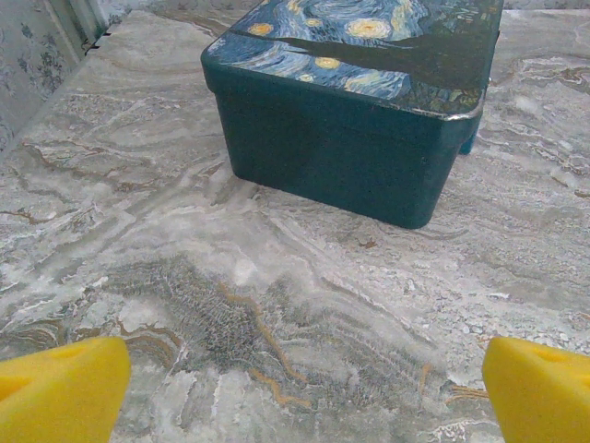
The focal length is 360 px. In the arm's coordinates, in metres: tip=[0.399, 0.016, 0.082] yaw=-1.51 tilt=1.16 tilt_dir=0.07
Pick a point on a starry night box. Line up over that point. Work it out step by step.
Starry night box: at (351, 99)
Going straight down, the gripper lands at: (308, 417)
Gap right in the picture: about 0.020 m
Gap up in the picture: about 0.102 m
Picture right, in the arm's axes = (cos(yaw), sin(yaw)) = (cos(-1.51), sin(-1.51)) = (0.061, -0.998)
Picture up, in the arm's axes = (-sin(yaw), cos(yaw)) = (0.998, 0.061)
Move = gap right * picture right + gap up * picture up = 0.020 * (0.061, -0.998) + 0.102 * (0.998, 0.061) = (0.103, -0.014) m
New position = tip + move = (0.399, 0.016) + (0.103, -0.014) = (0.502, 0.002) m
Distance to move = sqrt(0.103^2 + (-0.014)^2) = 0.104 m
Lined up already (within 0.02 m)? 0.104 >= 0.02, so no
